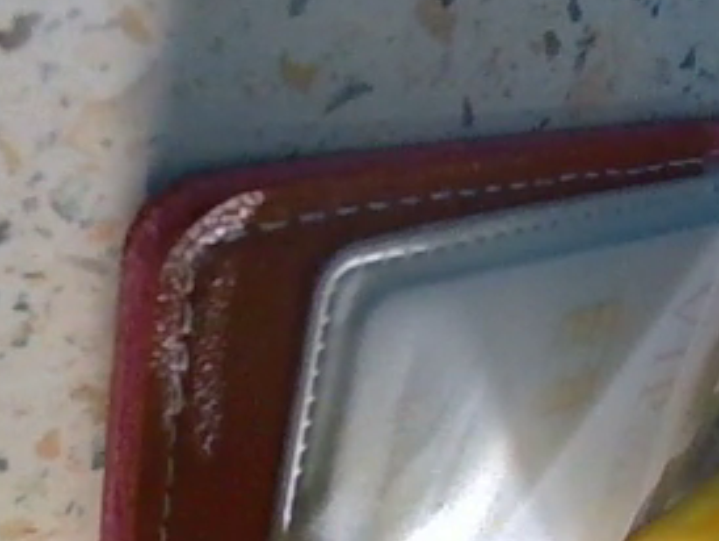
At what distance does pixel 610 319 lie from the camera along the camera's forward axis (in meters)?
0.10

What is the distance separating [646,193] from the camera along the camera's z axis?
3.58 inches

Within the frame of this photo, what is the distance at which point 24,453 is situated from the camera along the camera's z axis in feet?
0.21

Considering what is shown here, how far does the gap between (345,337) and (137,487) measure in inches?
0.69

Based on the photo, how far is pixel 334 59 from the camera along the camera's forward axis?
2.56 inches

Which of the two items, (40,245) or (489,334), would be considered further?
(489,334)

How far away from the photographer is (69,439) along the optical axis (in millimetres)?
66

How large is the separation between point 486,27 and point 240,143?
2.1cm

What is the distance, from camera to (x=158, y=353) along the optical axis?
0.209ft

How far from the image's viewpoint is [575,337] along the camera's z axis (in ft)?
0.30

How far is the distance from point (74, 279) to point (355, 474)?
0.098ft

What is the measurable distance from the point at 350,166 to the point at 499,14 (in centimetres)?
1.6

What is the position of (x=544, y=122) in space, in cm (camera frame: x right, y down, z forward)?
(1.5, -1.2, 8.2)

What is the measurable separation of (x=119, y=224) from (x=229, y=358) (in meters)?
0.01

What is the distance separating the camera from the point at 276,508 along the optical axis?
77 mm

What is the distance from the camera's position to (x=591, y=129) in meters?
0.09

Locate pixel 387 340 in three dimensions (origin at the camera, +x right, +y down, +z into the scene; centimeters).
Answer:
(0.2, 0.5, 7.6)

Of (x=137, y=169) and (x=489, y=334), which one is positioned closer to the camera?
(x=137, y=169)

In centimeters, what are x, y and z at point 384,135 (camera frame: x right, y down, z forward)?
(0.2, -0.9, 7.1)
